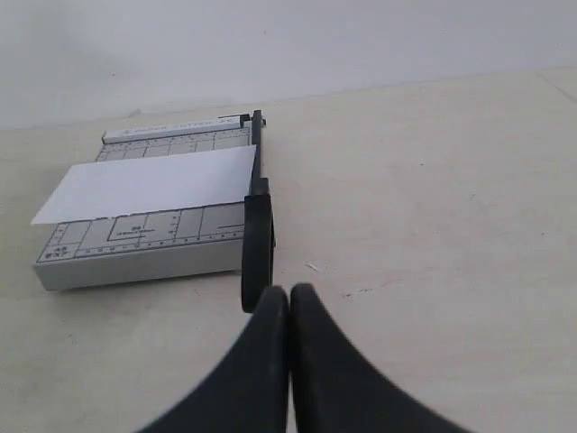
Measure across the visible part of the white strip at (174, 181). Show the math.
Real size: about 19.8 cm
Endpoints: (50, 196), (251, 173)
Apparent size = sqrt((251 - 50)^2 + (196 - 173)^2) = 202 px
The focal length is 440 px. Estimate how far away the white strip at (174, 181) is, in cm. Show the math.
Depth = focal length * real size / apparent size = 440 * 19.8 / 202 = 43.1 cm
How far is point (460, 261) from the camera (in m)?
0.369
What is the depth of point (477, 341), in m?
0.306
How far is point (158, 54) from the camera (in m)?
0.640
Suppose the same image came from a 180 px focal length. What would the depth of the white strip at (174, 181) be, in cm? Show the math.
Depth = focal length * real size / apparent size = 180 * 19.8 / 202 = 17.6 cm
